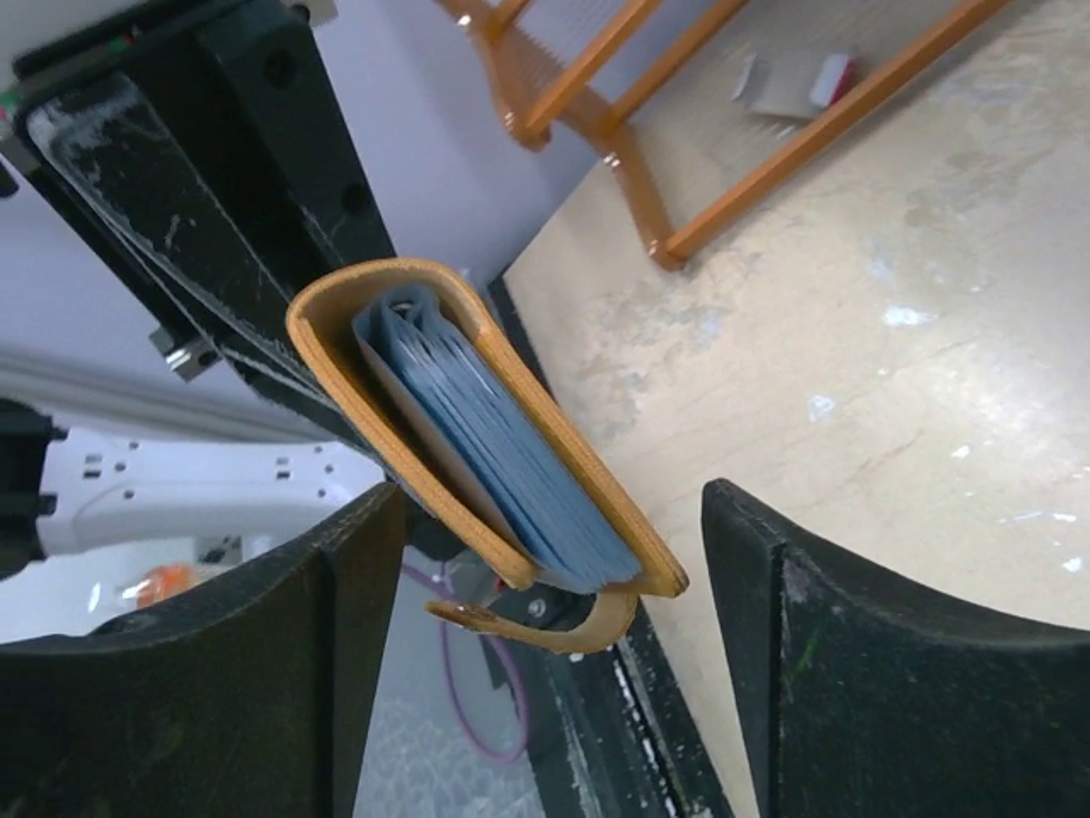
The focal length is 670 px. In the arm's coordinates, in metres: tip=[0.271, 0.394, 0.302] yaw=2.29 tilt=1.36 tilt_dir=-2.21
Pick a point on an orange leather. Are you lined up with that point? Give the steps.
Orange leather: pixel (324, 311)
Spot straight below the gripper: (951, 592)
Gap right in the image ≈ 0.007 m, after correcting for the viewing angle (in raw pixels, the point is left of the landing spot)
Gap up in the image ≈ 0.017 m
Image right, in the arm's axes = (cos(yaw), sin(yaw)) = (cos(2.29), sin(2.29)) = (-0.659, 0.752)
Image up, in the arm's axes = (-sin(yaw), cos(yaw)) = (-0.752, -0.659)
Move = gap right × image right + gap up × image up = 0.007 × (-0.659, 0.752) + 0.017 × (-0.752, -0.659) = (-0.017, -0.006) m
Goal = tip + move = (0.271, 0.394) + (-0.017, -0.006) = (0.254, 0.388) m
Length of the move = √((-0.017)² + (-0.006)²) = 0.018 m
Lined up (within 0.02 m)? 0.018 < 0.02, so yes
